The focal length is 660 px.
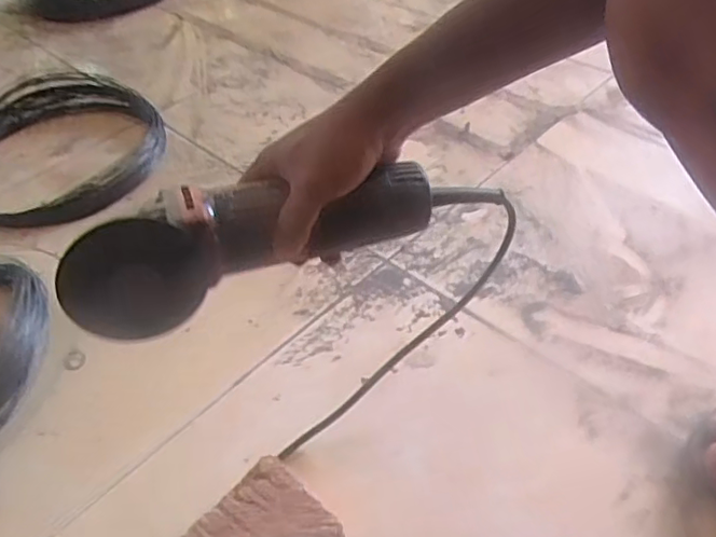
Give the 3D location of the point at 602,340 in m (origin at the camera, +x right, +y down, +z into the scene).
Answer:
(0.227, 0.066, 0.610)

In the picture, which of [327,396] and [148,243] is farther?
[327,396]

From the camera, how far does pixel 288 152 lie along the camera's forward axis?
455mm

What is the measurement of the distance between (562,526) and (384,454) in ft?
0.49

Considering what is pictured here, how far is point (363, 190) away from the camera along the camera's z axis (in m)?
0.47

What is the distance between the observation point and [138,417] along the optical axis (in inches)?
23.78

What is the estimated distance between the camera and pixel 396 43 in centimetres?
93.2

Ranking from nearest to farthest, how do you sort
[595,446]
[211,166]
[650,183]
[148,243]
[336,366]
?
[148,243] < [595,446] < [336,366] < [650,183] < [211,166]

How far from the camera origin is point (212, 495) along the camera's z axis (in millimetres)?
551

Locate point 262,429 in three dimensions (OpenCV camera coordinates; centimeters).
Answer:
(-8.3, 14.0, 58.3)

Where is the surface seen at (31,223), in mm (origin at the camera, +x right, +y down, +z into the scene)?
(-376, -52, 767)

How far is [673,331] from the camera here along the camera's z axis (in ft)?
1.99

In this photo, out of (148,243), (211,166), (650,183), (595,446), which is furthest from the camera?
(211,166)

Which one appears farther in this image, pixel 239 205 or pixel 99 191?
pixel 99 191

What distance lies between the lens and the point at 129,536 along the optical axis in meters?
0.53

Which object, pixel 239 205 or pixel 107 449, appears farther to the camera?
pixel 107 449

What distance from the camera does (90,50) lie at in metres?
1.00

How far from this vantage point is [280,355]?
0.63 metres

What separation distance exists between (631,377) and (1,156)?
31.03 inches

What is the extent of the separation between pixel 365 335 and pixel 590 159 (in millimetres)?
362

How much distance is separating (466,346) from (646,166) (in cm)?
33.2

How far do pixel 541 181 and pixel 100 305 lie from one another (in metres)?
0.52

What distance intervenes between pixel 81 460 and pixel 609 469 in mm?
441
